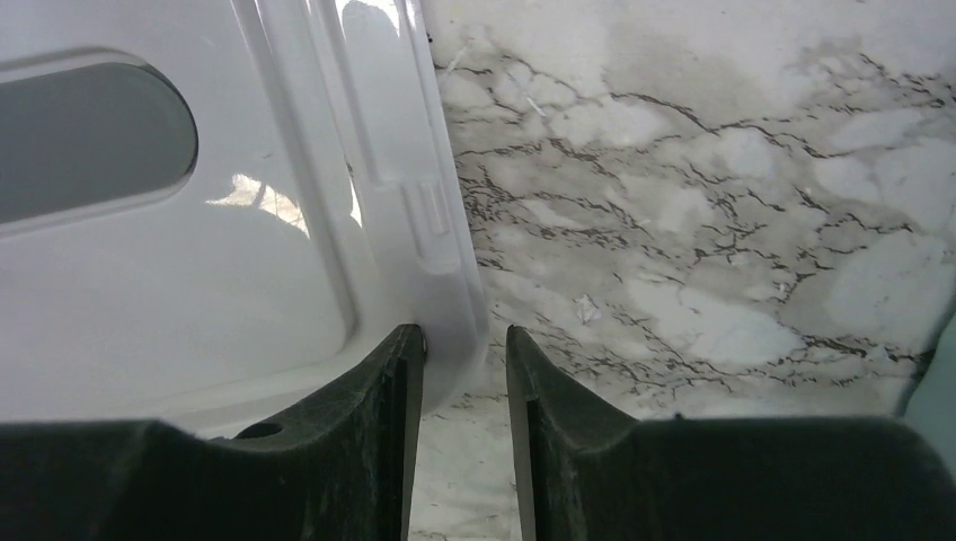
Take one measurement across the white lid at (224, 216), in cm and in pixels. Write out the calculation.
Real size: about 12.5 cm
Endpoints: (35, 216), (465, 216)
Size in pixels = 465 - 35 = 430 px
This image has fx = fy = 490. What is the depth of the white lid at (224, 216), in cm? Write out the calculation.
Distance from the camera = focal length * real size / size in pixels = 490 * 12.5 / 430 = 14.2 cm
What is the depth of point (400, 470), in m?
0.104
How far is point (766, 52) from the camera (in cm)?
14.4
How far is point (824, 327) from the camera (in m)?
0.183
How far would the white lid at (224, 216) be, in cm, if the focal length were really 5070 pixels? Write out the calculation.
Distance from the camera = focal length * real size / size in pixels = 5070 * 12.5 / 430 = 147.4 cm
